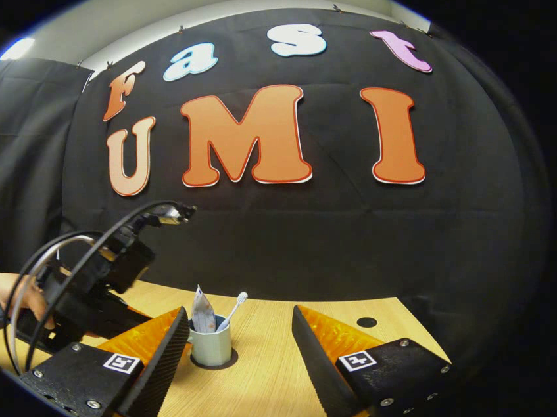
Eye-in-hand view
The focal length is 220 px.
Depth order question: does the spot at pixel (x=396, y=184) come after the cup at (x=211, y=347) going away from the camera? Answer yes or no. Yes
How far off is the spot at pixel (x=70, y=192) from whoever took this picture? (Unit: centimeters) 61 cm
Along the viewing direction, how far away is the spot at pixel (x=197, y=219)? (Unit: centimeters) 57 cm
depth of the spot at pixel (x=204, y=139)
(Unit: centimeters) 53 cm
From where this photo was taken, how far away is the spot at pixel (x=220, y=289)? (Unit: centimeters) 60 cm
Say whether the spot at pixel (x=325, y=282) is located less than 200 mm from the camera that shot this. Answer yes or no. No
